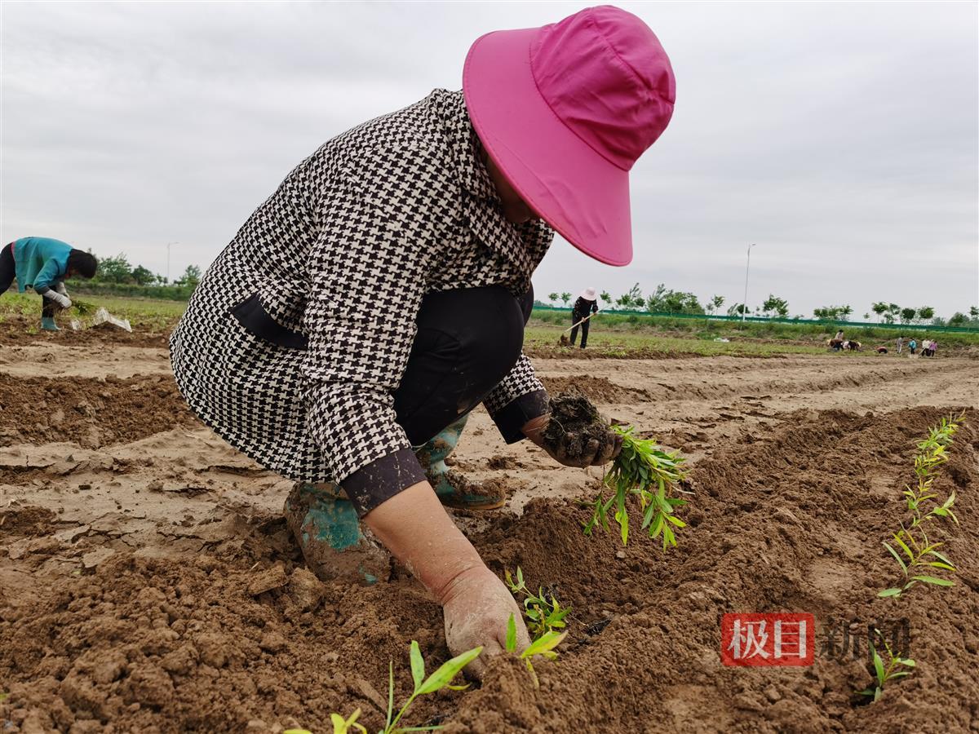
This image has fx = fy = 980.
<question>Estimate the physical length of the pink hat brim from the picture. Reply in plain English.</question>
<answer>At full length, the pink hat brim measures close to 35 centimeters.</answer>
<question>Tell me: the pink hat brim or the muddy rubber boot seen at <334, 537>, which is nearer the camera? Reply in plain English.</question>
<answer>Of the pink hat brim and the muddy rubber boot seen at <334, 537>, the shallower in depth is the pink hat brim.</answer>
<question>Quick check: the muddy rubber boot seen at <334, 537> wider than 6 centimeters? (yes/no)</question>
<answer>Yes.</answer>
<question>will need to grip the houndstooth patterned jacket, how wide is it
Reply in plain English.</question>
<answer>In reality, the houndstooth patterned jacket is 48 centimeters wide.</answer>
